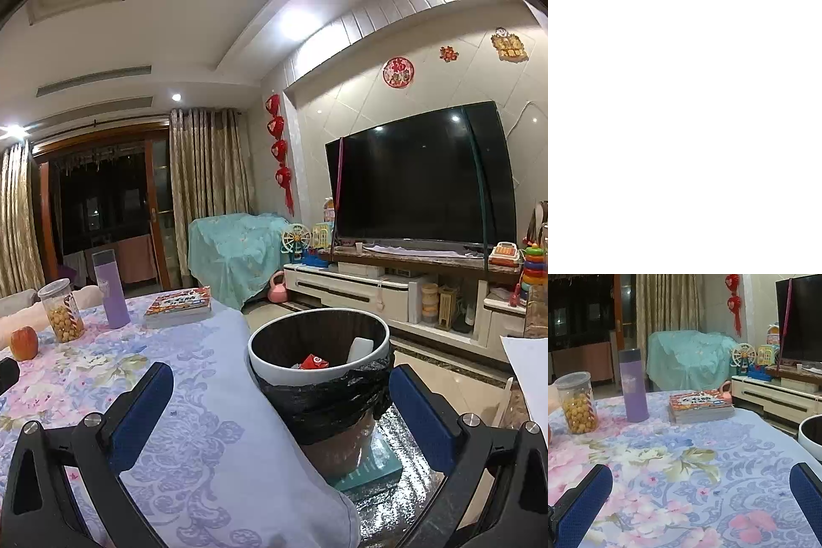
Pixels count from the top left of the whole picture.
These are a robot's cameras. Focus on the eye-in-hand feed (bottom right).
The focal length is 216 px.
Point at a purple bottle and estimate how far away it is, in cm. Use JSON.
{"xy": [634, 385], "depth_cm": 53.4}
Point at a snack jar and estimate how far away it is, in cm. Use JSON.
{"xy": [576, 403], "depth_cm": 47.9}
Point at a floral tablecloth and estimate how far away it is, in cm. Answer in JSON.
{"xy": [675, 488], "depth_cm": 29.0}
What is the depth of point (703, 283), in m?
2.805
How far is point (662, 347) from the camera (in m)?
2.357
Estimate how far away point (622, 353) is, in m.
0.515
